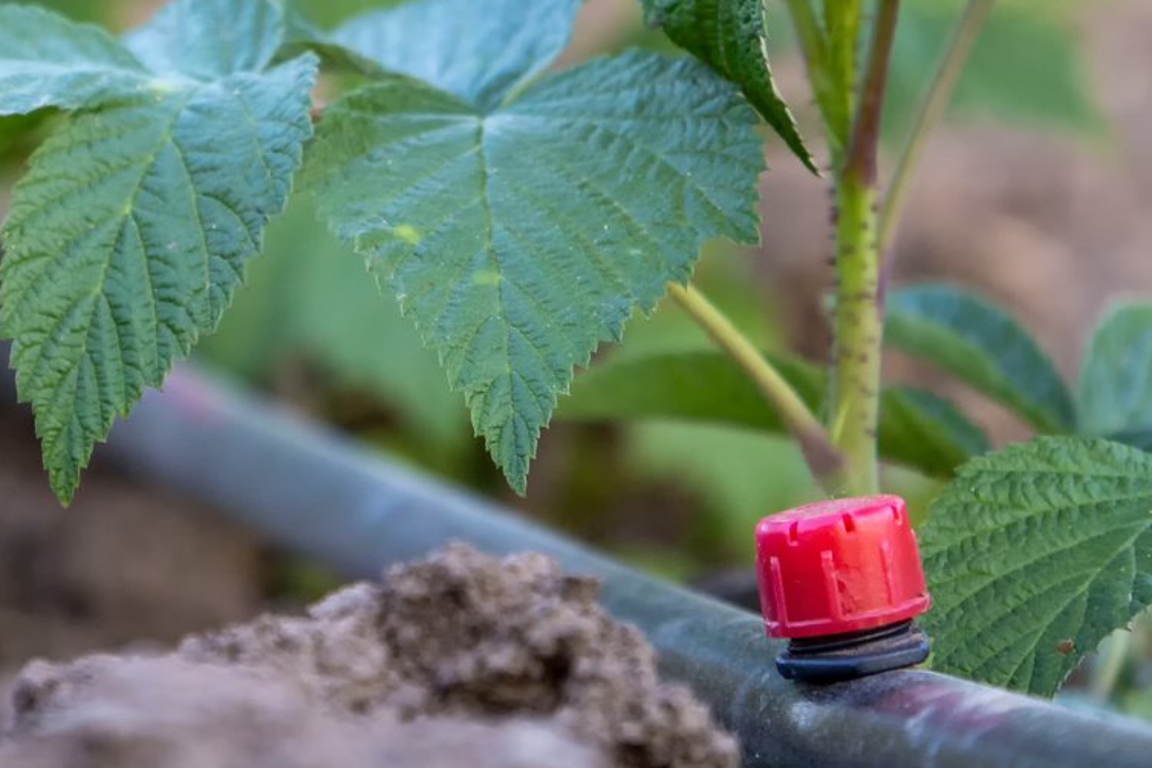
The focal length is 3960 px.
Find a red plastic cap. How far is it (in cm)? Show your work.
Pixel: (839, 566)
Edge pixels: (759, 585), (917, 553)
Apparent size = sqrt((917 - 759)**2 + (585 - 553)**2) = 161 px
Real size ~ 1.7 cm
Distance from the camera = focal length * real size / apparent size = 3960 * 1.7 / 161 = 41.8 cm
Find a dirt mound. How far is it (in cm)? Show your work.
Pixel: (501, 673)
Edge pixels: (31, 667), (736, 765)
Apparent size = sqrt((736 - 31)**2 + (765 - 667)**2) = 712 px
Real size ~ 7.3 cm
Distance from the camera = focal length * real size / apparent size = 3960 * 7.3 / 712 = 40.6 cm
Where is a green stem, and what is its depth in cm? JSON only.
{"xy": [865, 178], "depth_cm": 44.8}
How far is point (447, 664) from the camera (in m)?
0.409
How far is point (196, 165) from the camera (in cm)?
42.0
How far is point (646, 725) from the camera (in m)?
0.398
